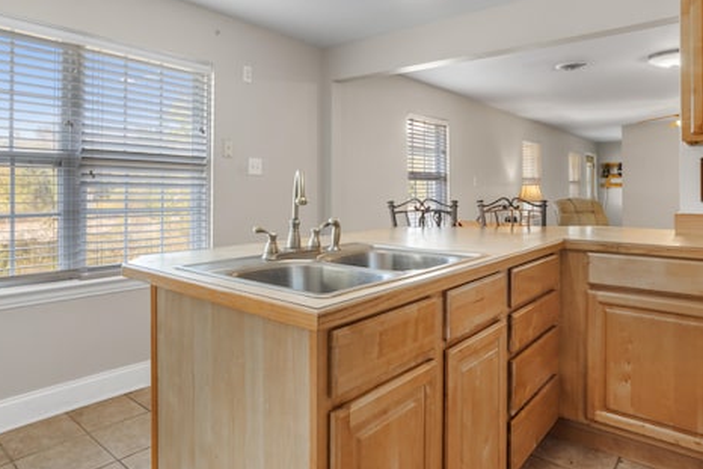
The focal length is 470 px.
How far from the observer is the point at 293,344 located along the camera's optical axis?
0.96 metres

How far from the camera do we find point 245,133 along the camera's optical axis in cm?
323

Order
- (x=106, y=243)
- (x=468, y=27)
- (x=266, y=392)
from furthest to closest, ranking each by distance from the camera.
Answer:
(x=468, y=27), (x=106, y=243), (x=266, y=392)

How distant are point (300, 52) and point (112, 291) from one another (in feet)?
7.48

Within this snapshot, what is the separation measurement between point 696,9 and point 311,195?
2610mm

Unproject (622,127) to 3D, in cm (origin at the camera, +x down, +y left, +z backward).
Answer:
(-188, -467, -845)

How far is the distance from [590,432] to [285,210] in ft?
7.56

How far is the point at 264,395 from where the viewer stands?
102 centimetres

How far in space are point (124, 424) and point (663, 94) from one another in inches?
261

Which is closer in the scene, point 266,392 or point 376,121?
point 266,392

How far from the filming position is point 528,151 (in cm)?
780

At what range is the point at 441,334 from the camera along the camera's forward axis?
1.29 meters

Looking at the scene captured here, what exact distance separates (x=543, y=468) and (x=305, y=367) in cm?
154

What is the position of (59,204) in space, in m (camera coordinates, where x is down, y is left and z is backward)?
(-0.16, 1.55, -2.38)

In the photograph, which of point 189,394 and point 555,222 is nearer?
point 189,394

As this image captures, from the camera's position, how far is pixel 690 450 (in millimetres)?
1928

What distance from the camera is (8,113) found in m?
2.13

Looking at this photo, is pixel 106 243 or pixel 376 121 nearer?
pixel 106 243

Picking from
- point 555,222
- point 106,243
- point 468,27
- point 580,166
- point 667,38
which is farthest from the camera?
point 580,166

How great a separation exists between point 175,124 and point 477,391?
234cm

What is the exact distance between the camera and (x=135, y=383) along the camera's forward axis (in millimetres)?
2696

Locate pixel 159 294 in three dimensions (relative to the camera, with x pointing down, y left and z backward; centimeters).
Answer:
(17, 55, -131)

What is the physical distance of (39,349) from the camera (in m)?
2.30
